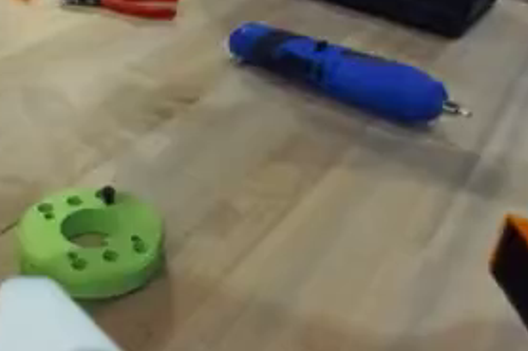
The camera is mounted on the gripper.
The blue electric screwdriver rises 4.0 cm from the tabletop.
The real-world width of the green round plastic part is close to 8.3 cm.
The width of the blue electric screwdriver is 4.3 cm.
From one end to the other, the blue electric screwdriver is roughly 22.1 cm.
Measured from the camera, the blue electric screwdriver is 57.6 cm away.
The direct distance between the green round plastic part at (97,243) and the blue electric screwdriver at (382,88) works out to 29.0 cm.
